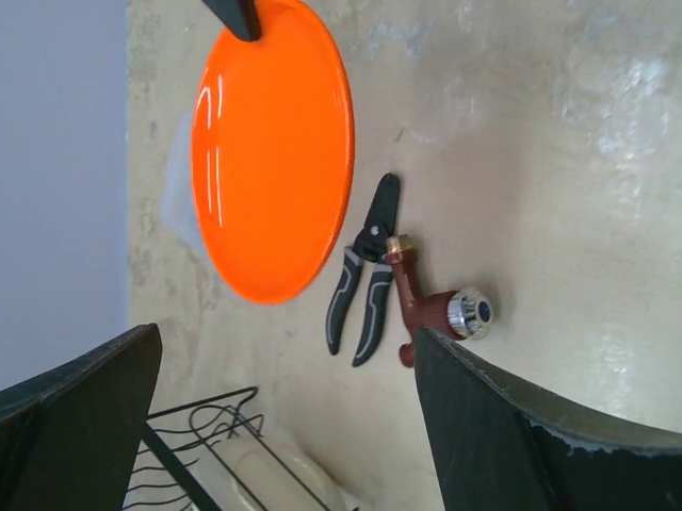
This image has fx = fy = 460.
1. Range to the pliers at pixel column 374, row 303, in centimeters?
It's roughly 40.5cm from the lens.
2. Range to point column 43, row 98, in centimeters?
It's roughly 56.3cm from the lens.
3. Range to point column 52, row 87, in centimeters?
It's roughly 57.1cm from the lens.
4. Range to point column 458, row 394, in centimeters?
It's roughly 10.6cm from the lens.
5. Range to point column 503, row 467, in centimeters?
It's roughly 8.3cm from the lens.
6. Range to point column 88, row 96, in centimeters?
It's roughly 60.7cm from the lens.
